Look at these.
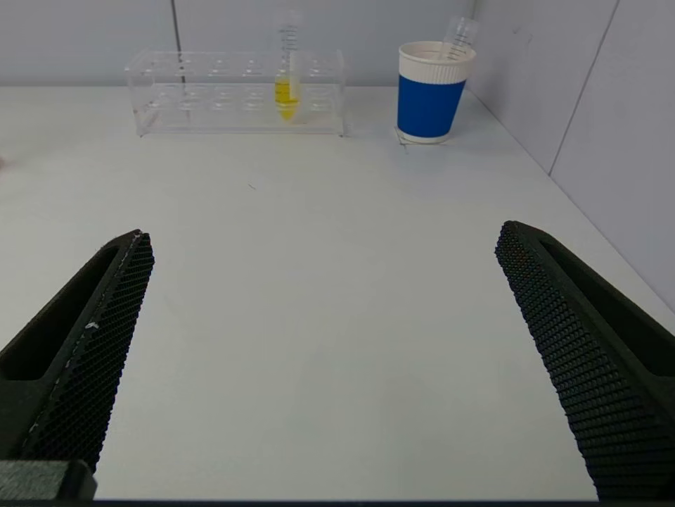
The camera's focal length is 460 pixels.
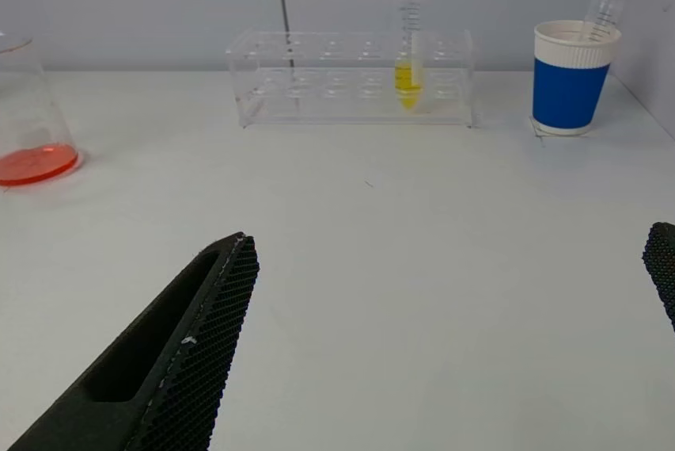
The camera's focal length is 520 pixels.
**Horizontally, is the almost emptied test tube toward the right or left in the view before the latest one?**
Right

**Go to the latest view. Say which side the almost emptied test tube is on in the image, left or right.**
Right

